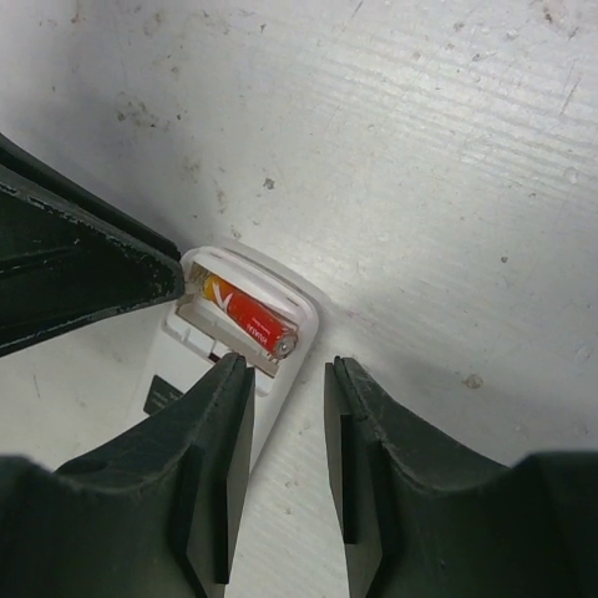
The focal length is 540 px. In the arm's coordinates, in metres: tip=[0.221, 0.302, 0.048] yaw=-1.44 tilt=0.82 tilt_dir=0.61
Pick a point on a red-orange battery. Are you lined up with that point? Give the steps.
Red-orange battery: at (253, 317)
Spot straight below the gripper: (342, 333)
Offset right in the image ≈ -0.024 m
Offset up in the image ≈ 0.007 m
Image right, in the arm's axes = (cos(yaw), sin(yaw)) = (cos(-1.44), sin(-1.44)) = (0.130, -0.991)
Image up, in the arm's axes = (-sin(yaw), cos(yaw)) = (0.991, 0.130)
Move = offset right × image right + offset up × image up = -0.024 × (0.130, -0.991) + 0.007 × (0.991, 0.130) = (0.004, 0.025) m
Goal = tip + move = (0.221, 0.302) + (0.004, 0.025) = (0.225, 0.327) m
Distance to move = √(0.004² + 0.025²) = 0.025 m
Lined up (within 0.02 m)? 0.025 ≥ 0.02, so no
